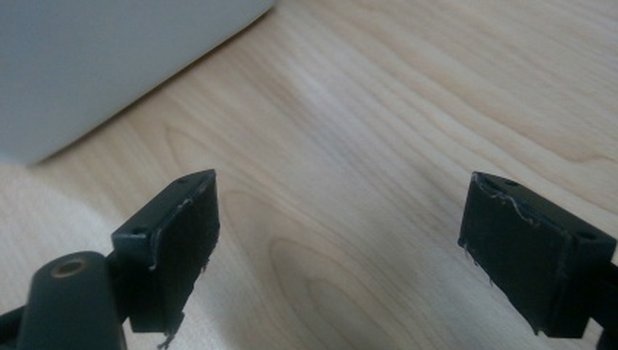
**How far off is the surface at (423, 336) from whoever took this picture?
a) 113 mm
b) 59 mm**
a

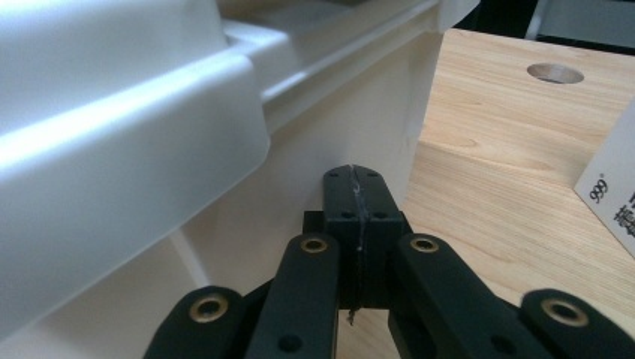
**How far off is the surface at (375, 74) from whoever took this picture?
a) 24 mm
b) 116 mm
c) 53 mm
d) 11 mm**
b

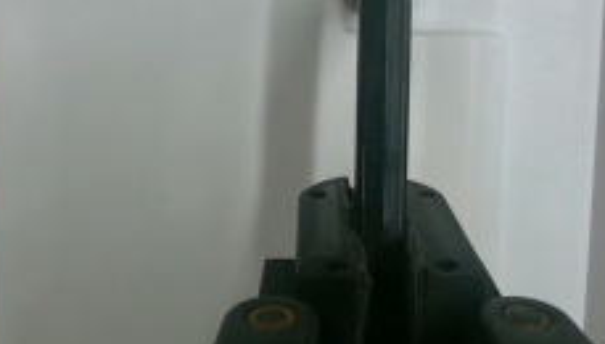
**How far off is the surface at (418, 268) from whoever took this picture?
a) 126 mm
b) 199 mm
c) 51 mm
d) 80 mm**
d

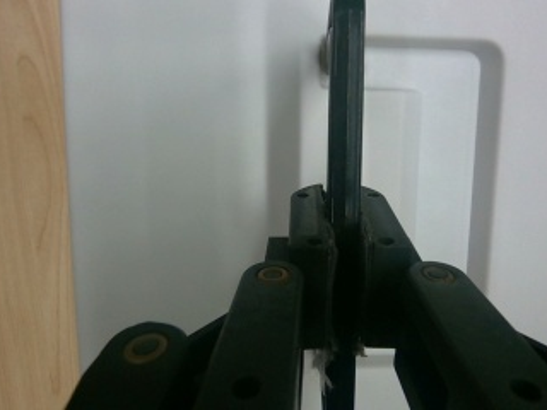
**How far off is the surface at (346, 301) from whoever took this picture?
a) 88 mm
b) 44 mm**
a

